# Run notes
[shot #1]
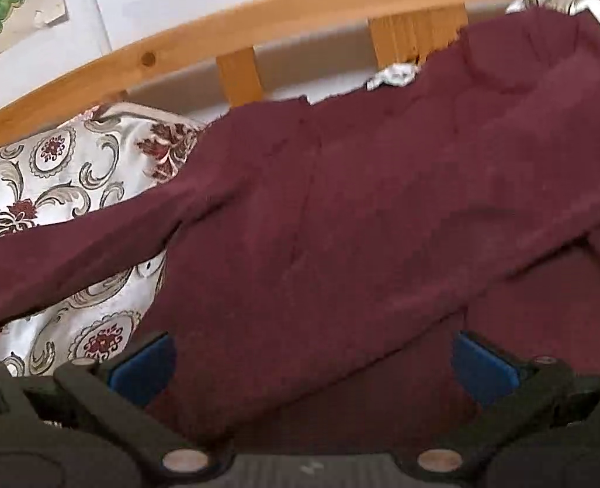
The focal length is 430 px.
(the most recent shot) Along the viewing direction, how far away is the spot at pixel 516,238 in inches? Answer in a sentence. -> The camera is 8.9 in from the spot at pixel 516,238.
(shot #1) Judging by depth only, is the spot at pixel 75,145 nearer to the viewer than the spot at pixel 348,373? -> Nope
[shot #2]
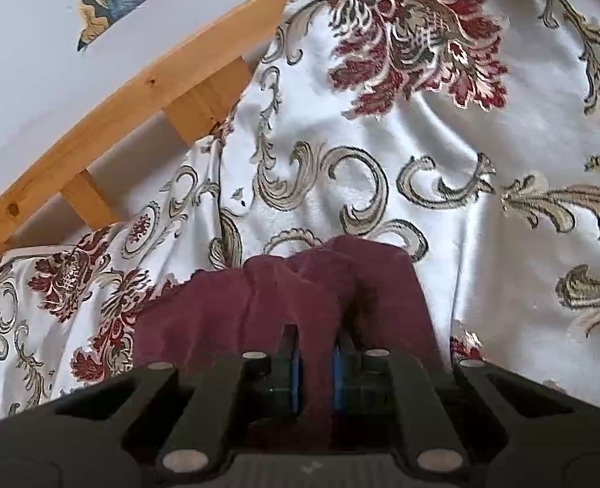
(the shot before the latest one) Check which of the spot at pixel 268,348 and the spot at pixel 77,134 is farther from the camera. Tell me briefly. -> the spot at pixel 77,134
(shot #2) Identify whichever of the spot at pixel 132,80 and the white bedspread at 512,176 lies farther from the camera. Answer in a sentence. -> The spot at pixel 132,80 is farther.
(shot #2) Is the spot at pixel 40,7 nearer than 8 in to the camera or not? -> Nope
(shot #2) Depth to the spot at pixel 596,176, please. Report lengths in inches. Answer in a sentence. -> That's 6.9 in.
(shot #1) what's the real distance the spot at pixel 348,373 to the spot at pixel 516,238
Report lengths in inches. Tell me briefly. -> About 4.8 in.
